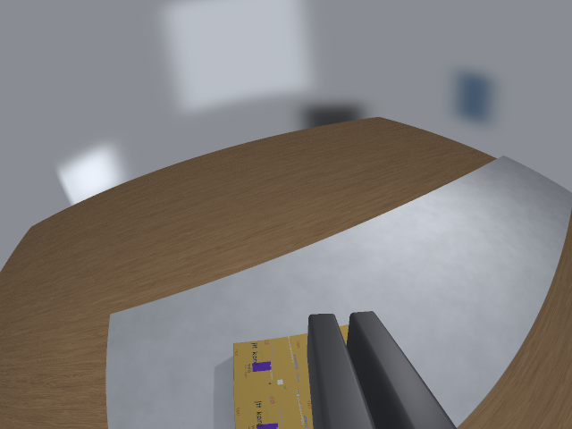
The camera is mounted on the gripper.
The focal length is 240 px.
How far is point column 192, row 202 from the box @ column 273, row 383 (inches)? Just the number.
106.8
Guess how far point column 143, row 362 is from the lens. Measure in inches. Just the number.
13.4
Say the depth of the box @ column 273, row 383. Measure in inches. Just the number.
11.0
